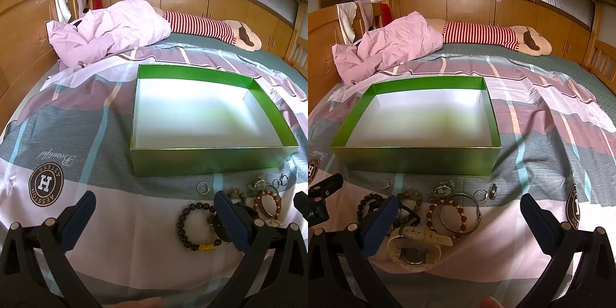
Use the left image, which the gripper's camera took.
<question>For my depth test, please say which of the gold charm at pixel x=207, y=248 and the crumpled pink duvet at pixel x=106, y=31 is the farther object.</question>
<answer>the crumpled pink duvet</answer>
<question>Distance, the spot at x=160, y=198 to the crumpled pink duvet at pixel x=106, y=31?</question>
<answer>60.6 centimeters</answer>
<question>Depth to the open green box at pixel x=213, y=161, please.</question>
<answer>17.2 centimeters</answer>
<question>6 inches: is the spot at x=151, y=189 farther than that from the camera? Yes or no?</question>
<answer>yes</answer>
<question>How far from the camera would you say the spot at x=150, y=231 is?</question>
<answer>16.8 centimeters</answer>
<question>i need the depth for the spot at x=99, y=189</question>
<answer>19.4 centimeters</answer>
